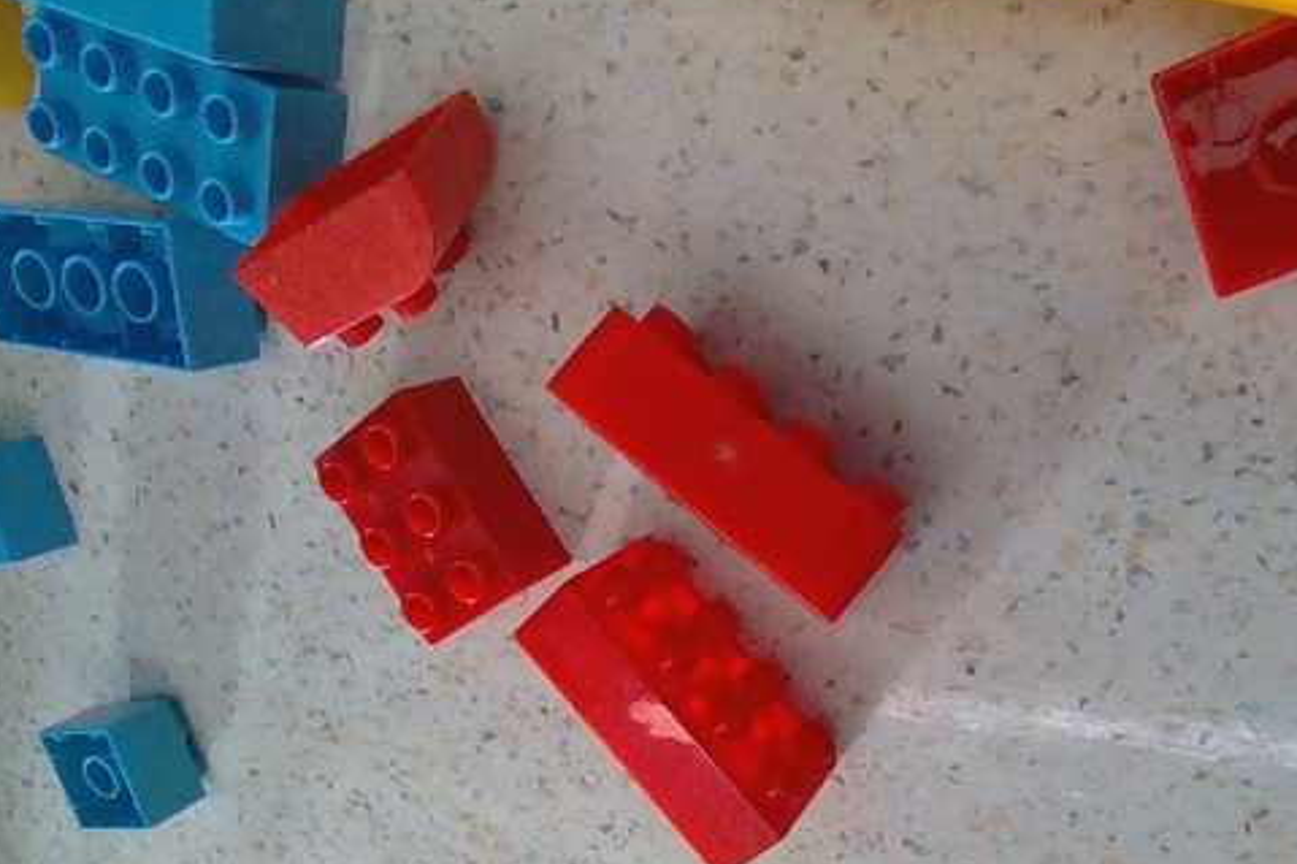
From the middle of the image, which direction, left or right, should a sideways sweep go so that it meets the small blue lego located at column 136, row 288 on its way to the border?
left
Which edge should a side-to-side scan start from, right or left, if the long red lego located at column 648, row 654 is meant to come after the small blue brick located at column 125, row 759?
left
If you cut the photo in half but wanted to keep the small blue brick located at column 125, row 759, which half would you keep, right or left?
left
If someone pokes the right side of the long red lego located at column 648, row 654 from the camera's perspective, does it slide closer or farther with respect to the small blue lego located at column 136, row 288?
closer
